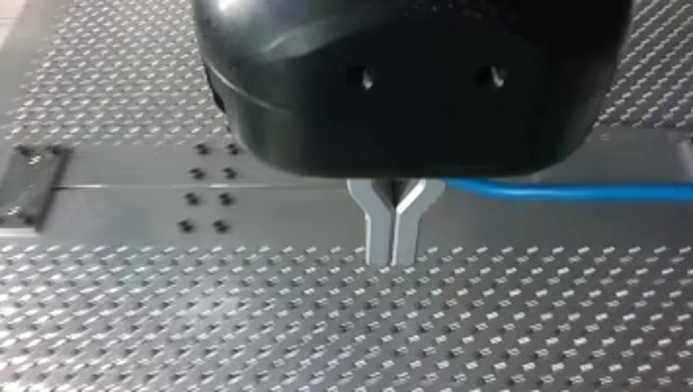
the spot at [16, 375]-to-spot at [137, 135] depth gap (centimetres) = 15
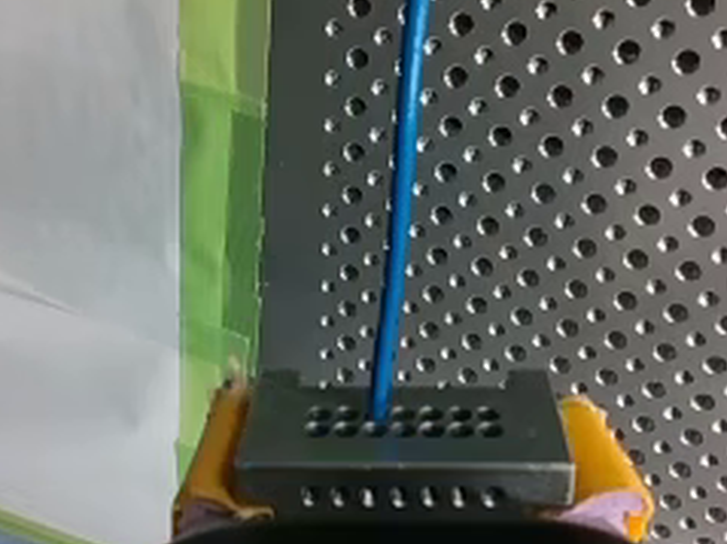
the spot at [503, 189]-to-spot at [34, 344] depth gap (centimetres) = 17
